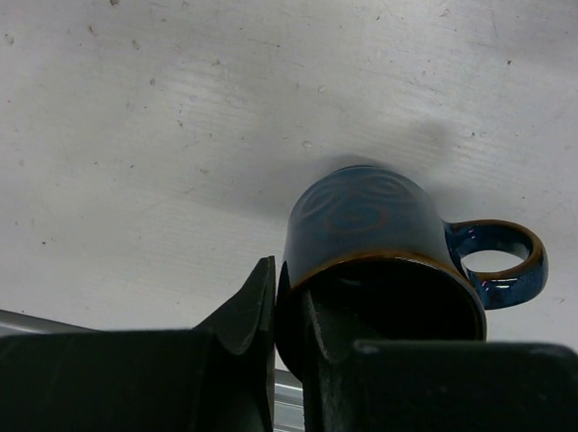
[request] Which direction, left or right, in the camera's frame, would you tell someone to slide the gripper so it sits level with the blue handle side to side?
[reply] Right
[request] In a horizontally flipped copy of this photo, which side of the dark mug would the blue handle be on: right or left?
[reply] Left
